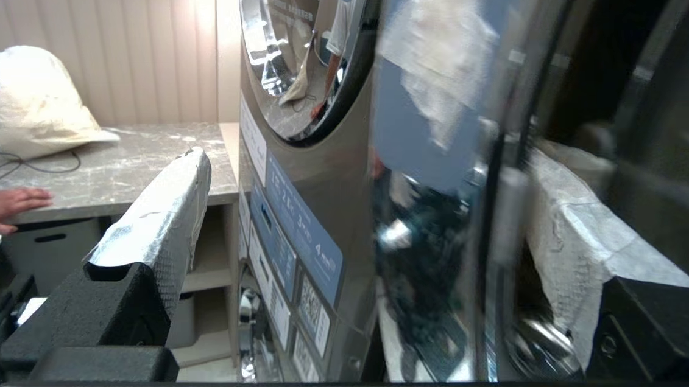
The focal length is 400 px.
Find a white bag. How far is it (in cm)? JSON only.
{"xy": [32, 98], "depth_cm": 114.6}
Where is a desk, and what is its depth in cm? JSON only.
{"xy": [117, 178], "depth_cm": 118.4}
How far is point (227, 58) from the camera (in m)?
1.523
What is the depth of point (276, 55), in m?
0.656
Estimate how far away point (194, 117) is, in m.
1.584
